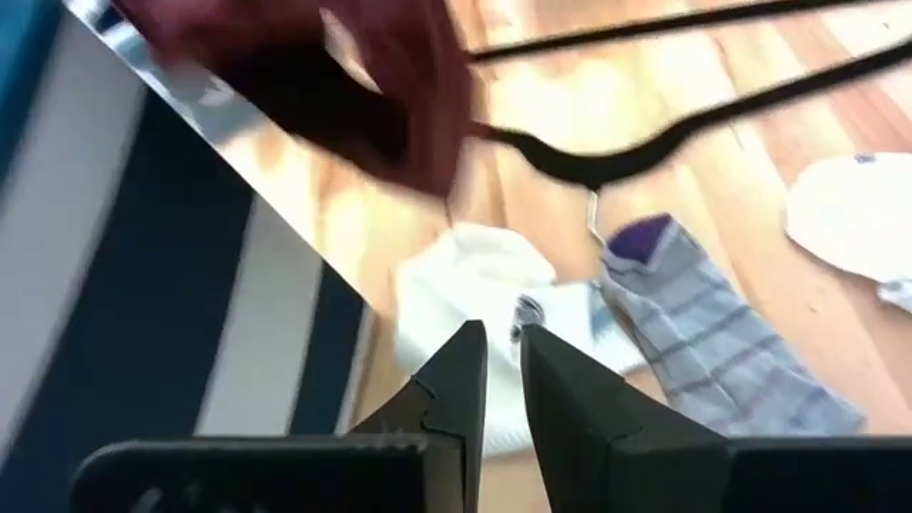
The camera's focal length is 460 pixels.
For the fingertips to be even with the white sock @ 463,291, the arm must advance 18.2 cm.
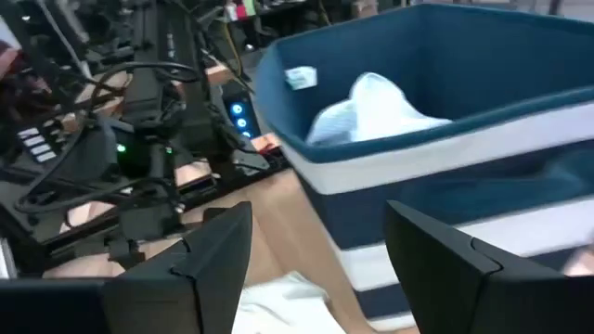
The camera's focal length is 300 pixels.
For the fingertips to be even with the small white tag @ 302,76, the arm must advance 41.6 cm.
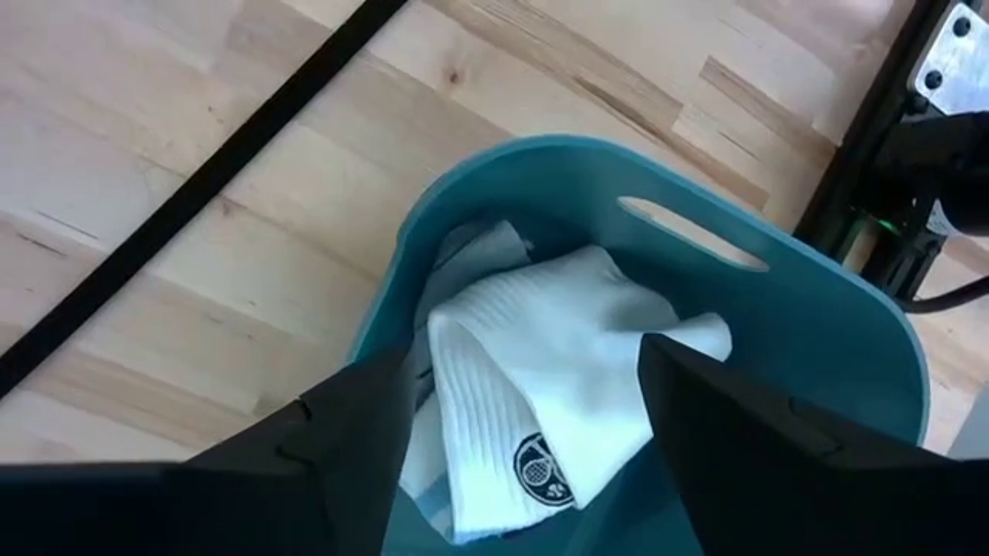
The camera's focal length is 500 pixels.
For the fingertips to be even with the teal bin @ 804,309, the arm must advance 7.4 cm.
